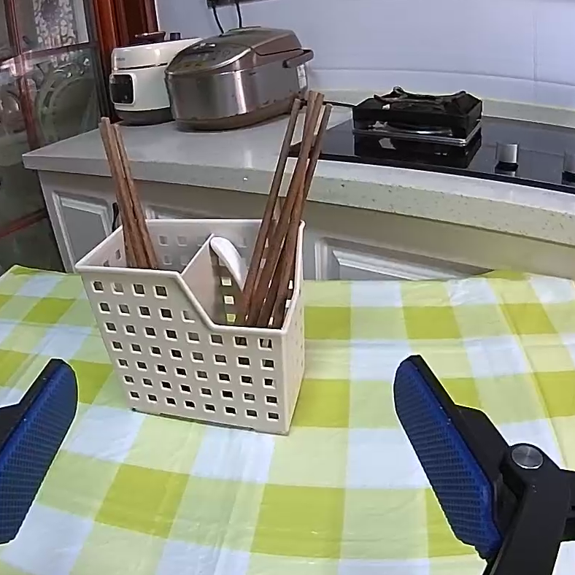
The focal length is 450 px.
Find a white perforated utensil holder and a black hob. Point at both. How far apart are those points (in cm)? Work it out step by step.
White perforated utensil holder: at (178, 363), depth ~ 31.9 cm
Black hob: at (543, 145), depth ~ 62.2 cm
Gap across the image ~ 62.0 cm
Depth gap = 62.2 - 31.9 = 30.3 cm
Straight-line distance = sqrt(gap across the image**2 + depth gap**2) = sqrt(62.0**2 + 30.3**2) = 69.0 cm
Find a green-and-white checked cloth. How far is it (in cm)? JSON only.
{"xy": [182, 567], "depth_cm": 23.2}
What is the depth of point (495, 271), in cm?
49.7
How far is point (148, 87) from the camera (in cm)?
110.8
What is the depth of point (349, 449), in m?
0.307
